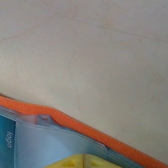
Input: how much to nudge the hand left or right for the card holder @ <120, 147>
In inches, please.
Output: 0.7 in to the right
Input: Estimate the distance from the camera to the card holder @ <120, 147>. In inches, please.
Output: 3.4 in
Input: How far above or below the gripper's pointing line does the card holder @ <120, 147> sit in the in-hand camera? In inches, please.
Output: 0.5 in up
